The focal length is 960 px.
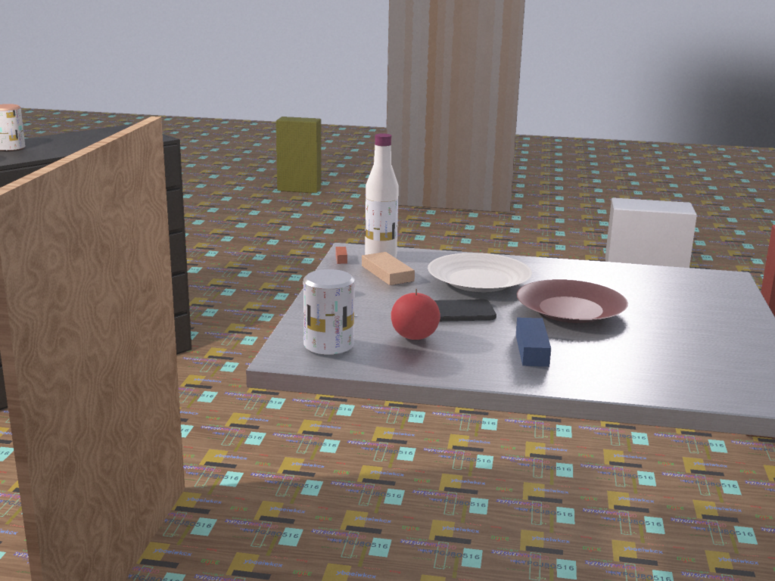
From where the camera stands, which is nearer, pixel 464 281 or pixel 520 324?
pixel 520 324

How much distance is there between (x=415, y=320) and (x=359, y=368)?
4.74 inches

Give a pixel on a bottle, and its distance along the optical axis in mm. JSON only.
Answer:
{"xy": [381, 201], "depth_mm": 1745}

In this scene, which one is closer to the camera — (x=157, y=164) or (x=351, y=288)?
(x=351, y=288)

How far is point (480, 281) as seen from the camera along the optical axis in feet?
5.535

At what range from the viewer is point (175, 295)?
2.754m

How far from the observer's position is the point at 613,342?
1.460m

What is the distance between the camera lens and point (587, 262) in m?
1.807

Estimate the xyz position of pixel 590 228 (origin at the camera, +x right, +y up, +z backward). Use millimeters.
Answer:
(870, 264, -4099)

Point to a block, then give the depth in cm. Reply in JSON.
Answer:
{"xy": [533, 342], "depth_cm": 138.1}

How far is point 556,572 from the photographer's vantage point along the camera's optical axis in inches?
75.37

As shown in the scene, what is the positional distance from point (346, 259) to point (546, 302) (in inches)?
15.30

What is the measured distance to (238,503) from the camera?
2.116 meters

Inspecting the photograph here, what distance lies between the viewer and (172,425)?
205.3 cm

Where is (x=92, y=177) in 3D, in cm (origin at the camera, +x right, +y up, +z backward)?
(-49.1, 18.8, -159.4)

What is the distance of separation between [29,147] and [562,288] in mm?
1552

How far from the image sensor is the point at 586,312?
156.2cm

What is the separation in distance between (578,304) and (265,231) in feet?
8.311
